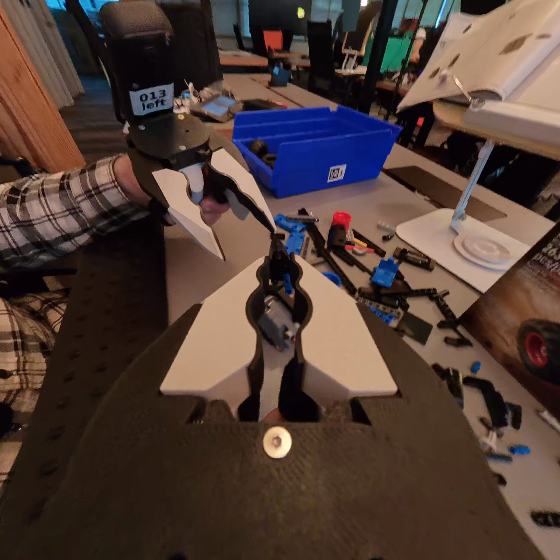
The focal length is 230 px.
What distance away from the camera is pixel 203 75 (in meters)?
0.91

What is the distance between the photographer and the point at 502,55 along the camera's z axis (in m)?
0.26

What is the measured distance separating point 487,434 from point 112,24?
411 mm

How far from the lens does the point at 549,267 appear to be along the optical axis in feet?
0.62

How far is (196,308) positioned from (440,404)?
0.08 metres

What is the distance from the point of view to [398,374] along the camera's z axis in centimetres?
6.8

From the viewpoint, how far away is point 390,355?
7.3 cm

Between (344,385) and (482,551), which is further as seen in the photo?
(344,385)

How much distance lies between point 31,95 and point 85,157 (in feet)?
8.33

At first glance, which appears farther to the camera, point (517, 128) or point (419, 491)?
point (517, 128)

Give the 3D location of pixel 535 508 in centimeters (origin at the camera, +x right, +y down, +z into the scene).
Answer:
(18.3, 16.3, 16.8)

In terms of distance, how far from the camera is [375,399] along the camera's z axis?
0.203 feet

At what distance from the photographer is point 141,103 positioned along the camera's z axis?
208 mm

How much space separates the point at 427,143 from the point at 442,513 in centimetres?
353.3

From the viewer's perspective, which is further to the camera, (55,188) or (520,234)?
(520,234)

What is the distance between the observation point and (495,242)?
36.8cm

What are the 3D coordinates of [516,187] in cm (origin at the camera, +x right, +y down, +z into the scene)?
(163.2, -63.4, 162.0)
